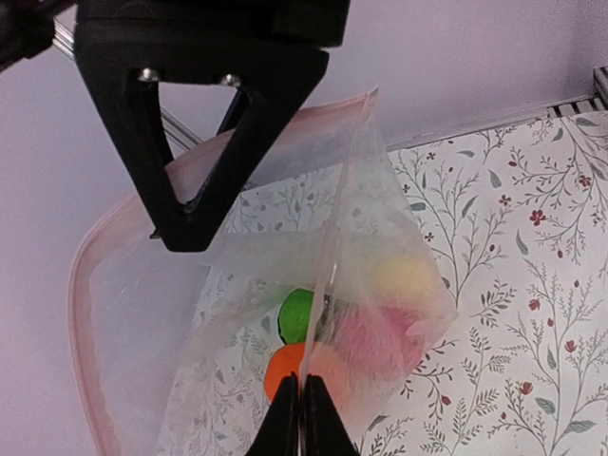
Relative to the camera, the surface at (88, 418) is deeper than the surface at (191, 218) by 29 cm.
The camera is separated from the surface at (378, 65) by 42 cm.
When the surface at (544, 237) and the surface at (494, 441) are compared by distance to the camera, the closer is the surface at (494, 441).
